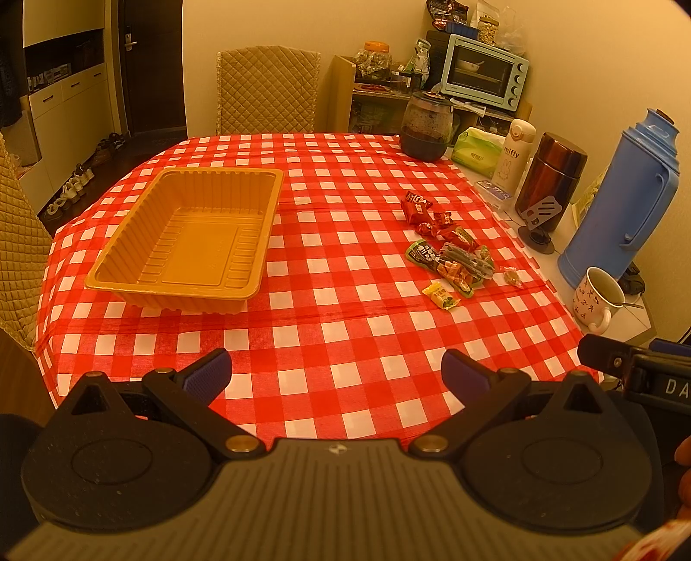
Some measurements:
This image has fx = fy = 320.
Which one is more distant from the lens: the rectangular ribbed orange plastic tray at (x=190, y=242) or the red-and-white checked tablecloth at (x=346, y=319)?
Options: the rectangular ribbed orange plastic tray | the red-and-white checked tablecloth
the rectangular ribbed orange plastic tray
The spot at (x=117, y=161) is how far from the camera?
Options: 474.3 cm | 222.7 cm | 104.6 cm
222.7 cm
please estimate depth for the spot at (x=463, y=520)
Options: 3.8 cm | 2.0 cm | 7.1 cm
3.8 cm
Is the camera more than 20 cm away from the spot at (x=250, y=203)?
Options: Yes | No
Yes
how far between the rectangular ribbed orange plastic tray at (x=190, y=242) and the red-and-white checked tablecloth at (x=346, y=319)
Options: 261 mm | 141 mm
261 mm
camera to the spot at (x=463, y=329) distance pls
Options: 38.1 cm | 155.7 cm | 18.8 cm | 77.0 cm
38.1 cm
